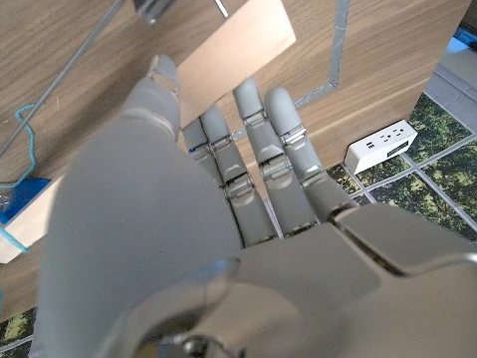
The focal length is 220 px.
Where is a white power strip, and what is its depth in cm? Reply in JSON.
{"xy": [382, 145], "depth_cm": 51.4}
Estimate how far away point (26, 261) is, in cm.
48.7
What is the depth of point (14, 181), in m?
0.326
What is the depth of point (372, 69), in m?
0.379
